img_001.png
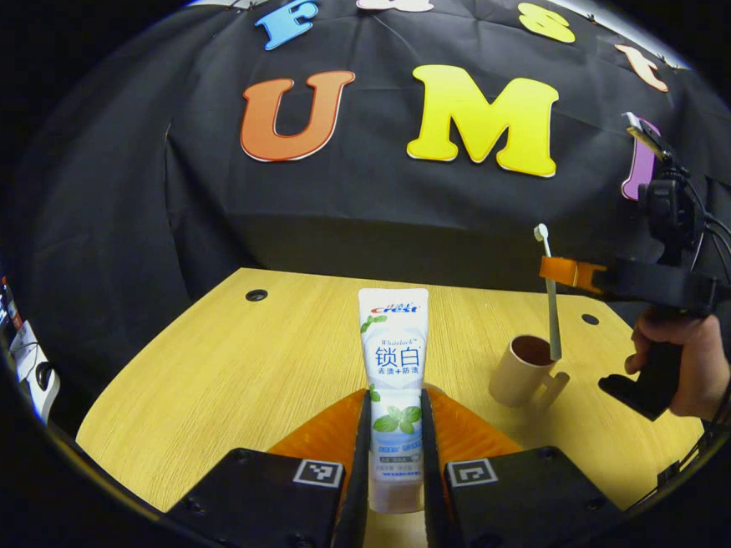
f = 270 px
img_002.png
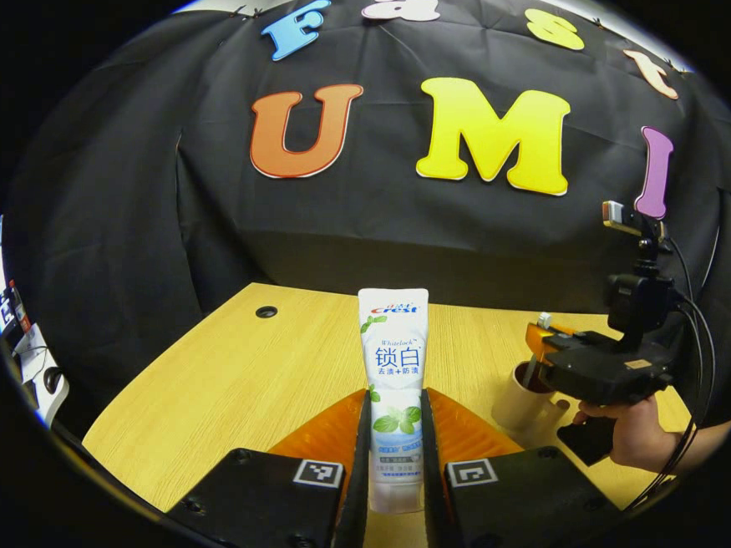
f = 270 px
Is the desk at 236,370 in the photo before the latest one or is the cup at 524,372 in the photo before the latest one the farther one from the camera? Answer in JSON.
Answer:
{"value": "desk"}
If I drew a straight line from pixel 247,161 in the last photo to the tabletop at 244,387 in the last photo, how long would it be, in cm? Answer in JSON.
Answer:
{"value_cm": 58.8}
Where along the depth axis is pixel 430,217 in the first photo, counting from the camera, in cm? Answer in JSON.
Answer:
{"value_cm": 58.6}
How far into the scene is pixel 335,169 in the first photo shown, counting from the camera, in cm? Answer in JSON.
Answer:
{"value_cm": 57.0}
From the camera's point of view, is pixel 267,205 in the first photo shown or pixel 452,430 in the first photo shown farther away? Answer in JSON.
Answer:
{"value": "pixel 267,205 in the first photo shown"}
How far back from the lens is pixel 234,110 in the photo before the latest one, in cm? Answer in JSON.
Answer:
{"value_cm": 52.6}
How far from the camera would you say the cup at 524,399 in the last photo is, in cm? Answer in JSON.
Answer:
{"value_cm": 24.3}
